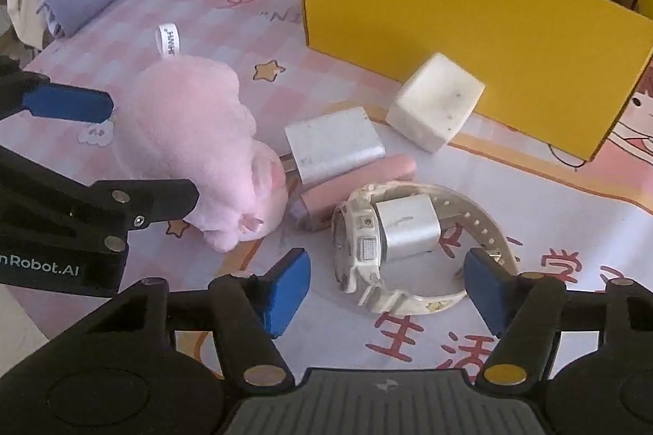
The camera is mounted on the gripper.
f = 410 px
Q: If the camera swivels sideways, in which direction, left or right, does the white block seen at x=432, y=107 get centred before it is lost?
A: right
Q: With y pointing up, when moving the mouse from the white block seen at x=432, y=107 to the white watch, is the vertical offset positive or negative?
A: negative
